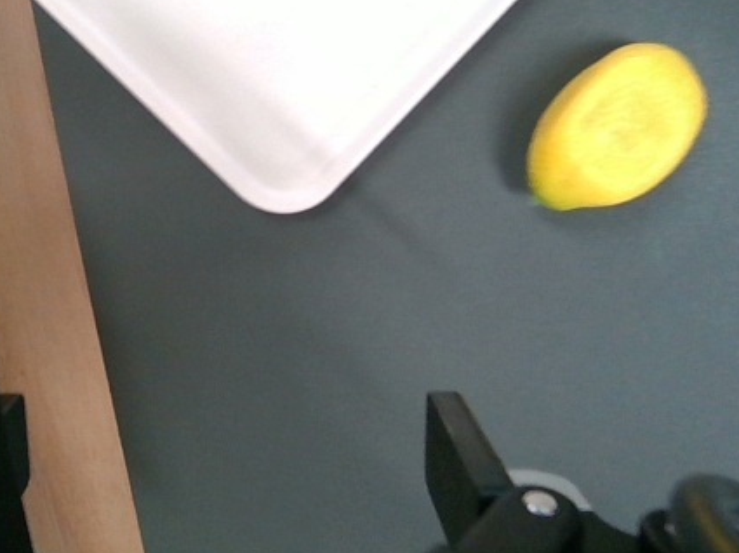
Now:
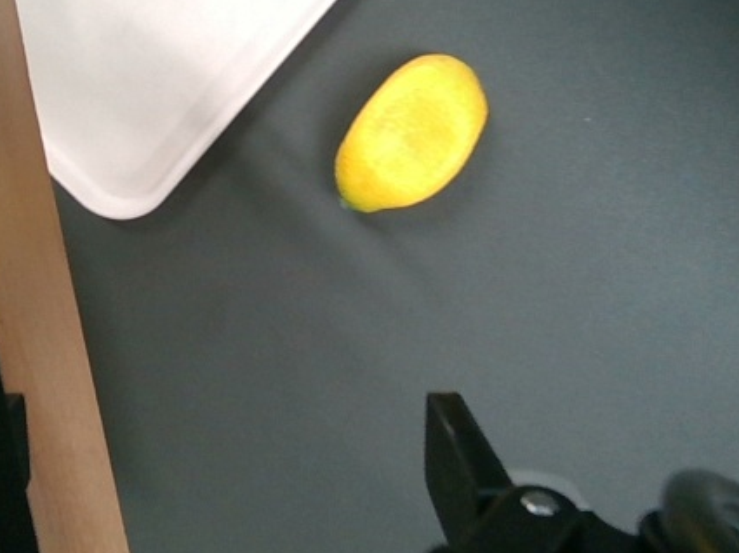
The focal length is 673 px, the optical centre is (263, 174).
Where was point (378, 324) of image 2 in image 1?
[560, 327]
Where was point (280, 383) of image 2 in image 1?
[450, 387]
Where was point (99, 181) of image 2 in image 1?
[262, 176]
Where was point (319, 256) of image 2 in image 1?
[498, 256]
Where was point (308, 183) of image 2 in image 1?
[489, 179]
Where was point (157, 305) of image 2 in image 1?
[319, 304]
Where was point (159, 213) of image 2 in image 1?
[324, 209]
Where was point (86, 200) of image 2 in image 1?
[247, 196]
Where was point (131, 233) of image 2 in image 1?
[293, 230]
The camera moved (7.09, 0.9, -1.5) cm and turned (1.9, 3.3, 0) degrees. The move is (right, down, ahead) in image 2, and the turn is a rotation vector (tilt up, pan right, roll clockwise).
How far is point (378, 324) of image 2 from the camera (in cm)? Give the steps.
Match in image 1: (560, 327)
Lens distortion: small
Without the rotation = (560, 327) rotated by (-1.9, -3.3, 0) degrees = (517, 347)
Shift in x = 517 - 378 = 139 px
Pixels from centre = 517 - 263 = 254 px
Depth = (focal length · move right - pixels from centre · move ahead) / shift = (673 · 7.09 - 254 · (-1.5)) / 139 = (4771.57 - (-381)) / 139 = 5152.57 / 139 = 37.1 cm
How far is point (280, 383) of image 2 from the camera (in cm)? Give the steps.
Match in image 1: (450, 387)
Lens distortion: small
Without the rotation = (450, 387) rotated by (-1.9, -3.3, 0) degrees = (411, 409)
Shift in x = 411 - 280 = 131 px
Pixels from centre = 411 - 263 = 148 px
Depth = (focal length · move right - pixels from centre · move ahead) / shift = (673 · 7.09 - 148 · (-1.5)) / 131 = (4771.57 - (-222)) / 131 = 4993.57 / 131 = 38.1 cm
